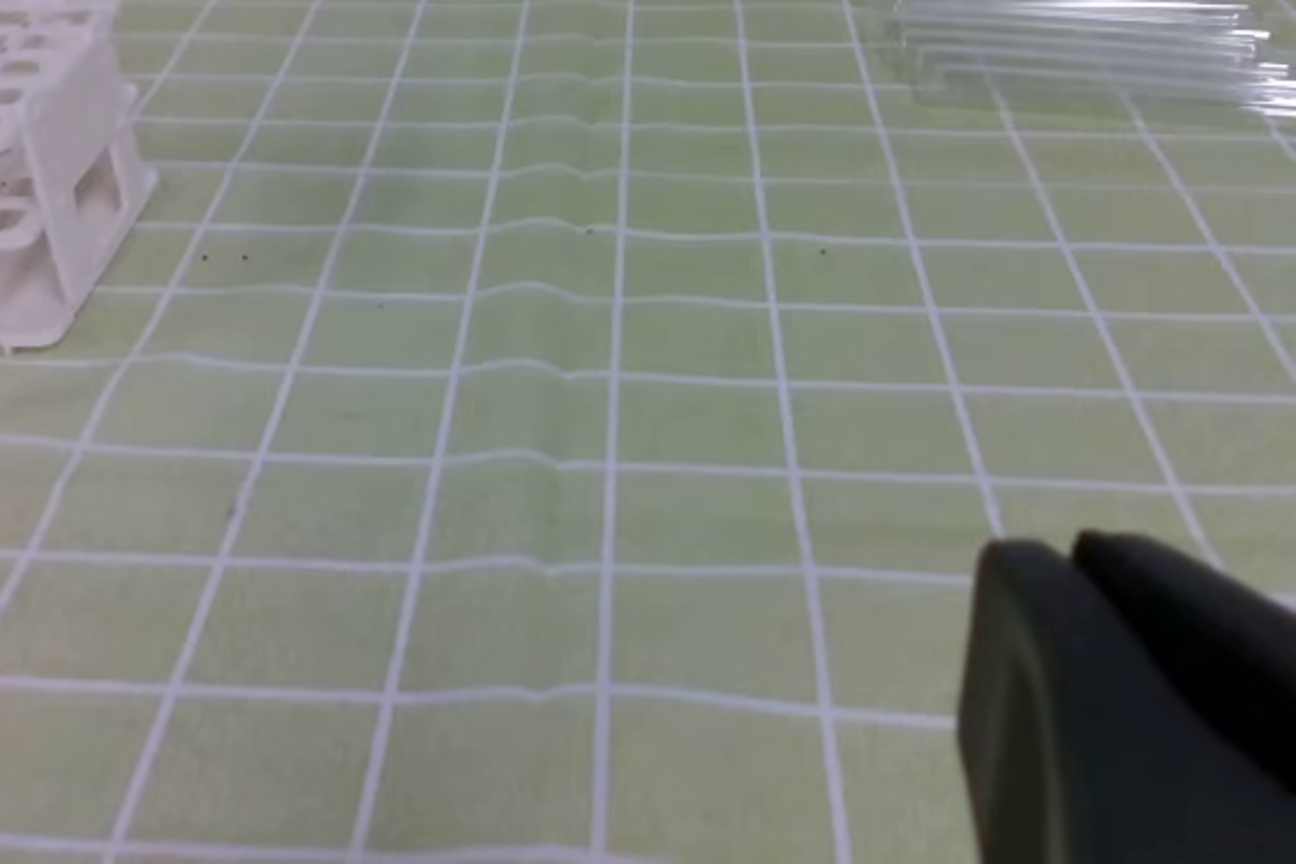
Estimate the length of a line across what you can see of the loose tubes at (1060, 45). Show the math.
Physical span ~ 15.3 cm
Endpoints: (882, 39), (1266, 53)
Span in the image = sqrt((1266 - 882)**2 + (53 - 39)**2) = 384 px
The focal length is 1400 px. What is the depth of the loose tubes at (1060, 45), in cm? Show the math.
Depth = focal length * physical span / span in the image = 1400 * 15.3 / 384 = 55.8 cm
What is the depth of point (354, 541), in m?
0.34
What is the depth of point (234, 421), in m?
0.38
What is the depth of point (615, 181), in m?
0.49
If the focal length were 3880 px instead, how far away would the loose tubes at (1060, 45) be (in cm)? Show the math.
Depth = focal length * physical span / span in the image = 3880 * 15.3 / 384 = 154.6 cm
